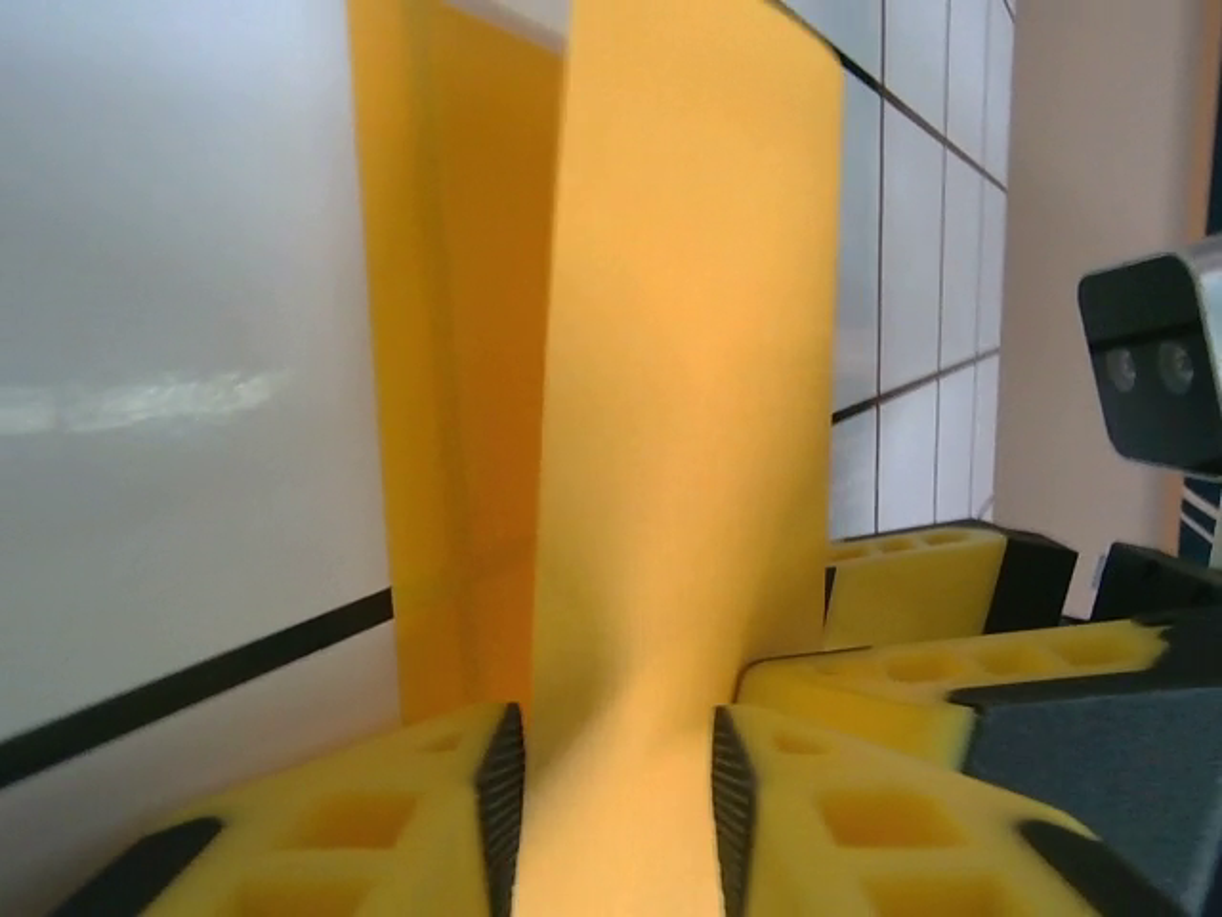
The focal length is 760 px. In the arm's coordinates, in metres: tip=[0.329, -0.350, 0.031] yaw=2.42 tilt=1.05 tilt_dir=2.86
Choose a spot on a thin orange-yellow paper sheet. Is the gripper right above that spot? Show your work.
Thin orange-yellow paper sheet: pixel (697, 335)
Going straight down, the gripper lands at: (564, 722)
Gap right in the image ≈ 0.024 m
Gap up in the image ≈ 0.052 m
Image right, in the arm's axes = (cos(yaw), sin(yaw)) = (cos(2.42), sin(2.42)) = (-0.751, 0.661)
Image up, in the arm's axes = (-sin(yaw), cos(yaw)) = (-0.661, -0.751)
Move = gap right × image right + gap up × image up = 0.024 × (-0.751, 0.661) + 0.052 × (-0.661, -0.751) = (-0.052, -0.023) m
Goal = tip + move = (0.329, -0.350) + (-0.052, -0.023) = (0.277, -0.373) m
Distance to move = √((-0.052)² + (-0.023)²) = 0.057 m
Lined up (within 0.02 m)? 0.057 ≥ 0.02, so no
